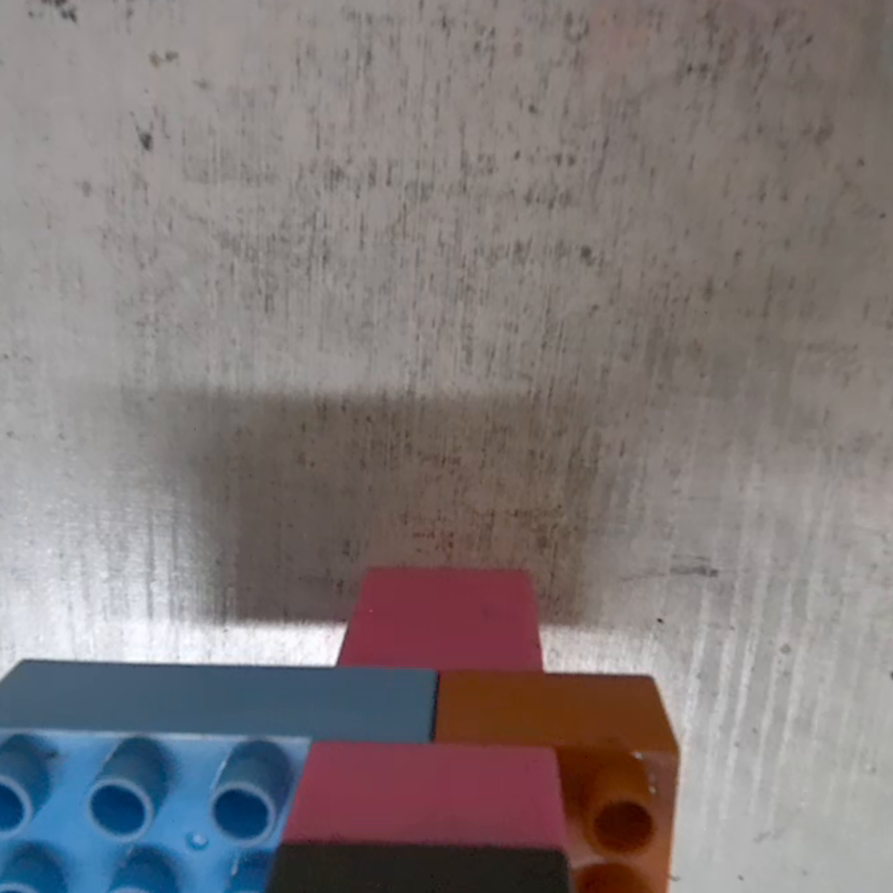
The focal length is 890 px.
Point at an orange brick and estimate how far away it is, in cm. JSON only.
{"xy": [594, 717], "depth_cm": 11.9}
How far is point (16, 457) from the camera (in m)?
0.167
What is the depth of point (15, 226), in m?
0.154
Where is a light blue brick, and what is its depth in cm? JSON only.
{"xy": [123, 767], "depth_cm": 11.3}
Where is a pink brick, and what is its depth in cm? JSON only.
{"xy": [434, 618], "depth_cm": 14.7}
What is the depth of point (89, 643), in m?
0.178
